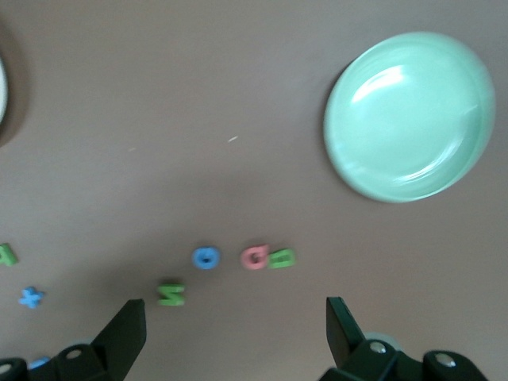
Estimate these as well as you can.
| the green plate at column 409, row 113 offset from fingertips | 21.1 cm right, 13.3 cm up, 24.3 cm forward. |
